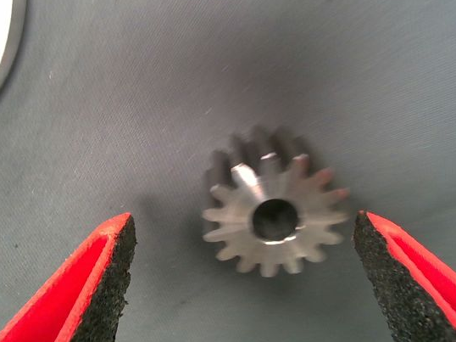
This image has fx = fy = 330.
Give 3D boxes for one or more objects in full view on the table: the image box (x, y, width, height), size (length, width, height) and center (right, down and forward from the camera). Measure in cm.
metal gear: [203, 127, 145, 150]; [4.0, 3.9, 2.5]; [1.3, 0.8, 10.8] cm

